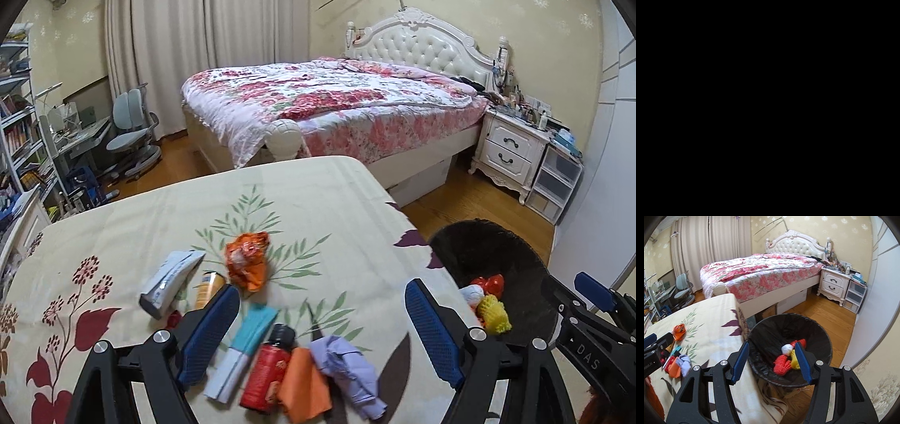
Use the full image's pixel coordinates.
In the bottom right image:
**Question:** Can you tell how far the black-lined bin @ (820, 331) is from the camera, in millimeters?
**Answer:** 328 millimeters

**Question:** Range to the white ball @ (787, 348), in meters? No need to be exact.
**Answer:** 0.35 meters

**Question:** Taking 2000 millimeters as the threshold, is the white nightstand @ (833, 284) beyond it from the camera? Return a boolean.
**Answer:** False

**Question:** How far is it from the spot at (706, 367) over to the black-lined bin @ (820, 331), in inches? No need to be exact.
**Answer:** 14 inches

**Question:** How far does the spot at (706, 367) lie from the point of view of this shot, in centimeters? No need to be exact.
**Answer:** 16 centimeters

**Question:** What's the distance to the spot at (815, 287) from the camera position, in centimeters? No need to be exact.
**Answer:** 179 centimeters

